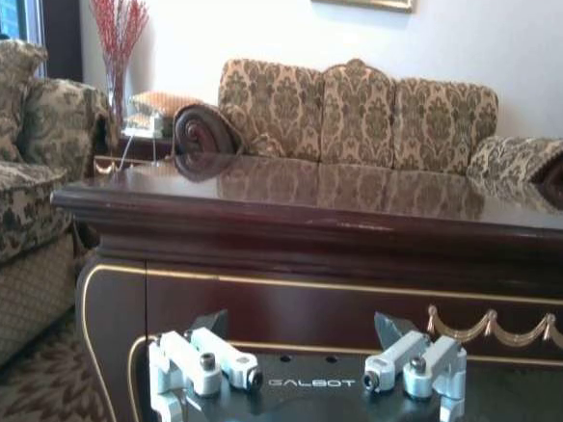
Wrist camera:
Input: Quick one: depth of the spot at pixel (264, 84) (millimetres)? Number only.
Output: 2252
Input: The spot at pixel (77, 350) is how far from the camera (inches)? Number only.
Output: 41.8
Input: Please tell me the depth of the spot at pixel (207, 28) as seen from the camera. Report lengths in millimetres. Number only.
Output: 2510
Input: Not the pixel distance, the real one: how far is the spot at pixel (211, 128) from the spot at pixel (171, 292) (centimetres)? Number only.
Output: 123.2
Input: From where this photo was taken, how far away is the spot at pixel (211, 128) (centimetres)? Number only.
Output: 169.6
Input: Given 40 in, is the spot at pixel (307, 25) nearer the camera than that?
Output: No.
